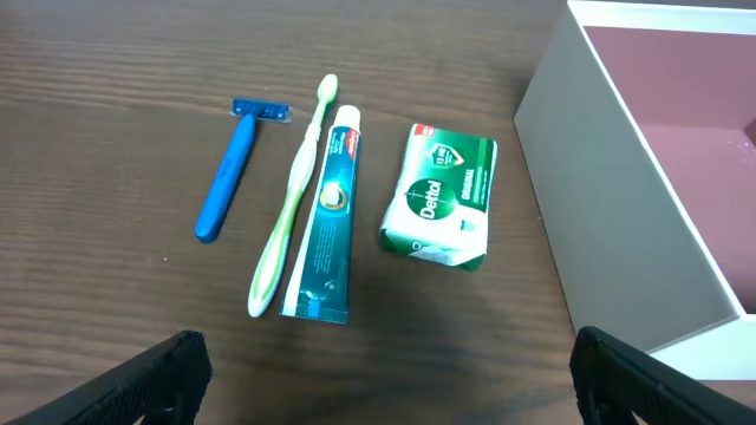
the soap at 434,226 width (real): 52 mm.
the green toothbrush depth value: 204 mm.
nearer the camera, the toothpaste tube at 315,291 or the blue razor: The toothpaste tube.
the soap at 434,226 camera depth: 203 mm.
the toothpaste tube at 315,291 to the green toothbrush at 268,270 straight line: 28 mm.
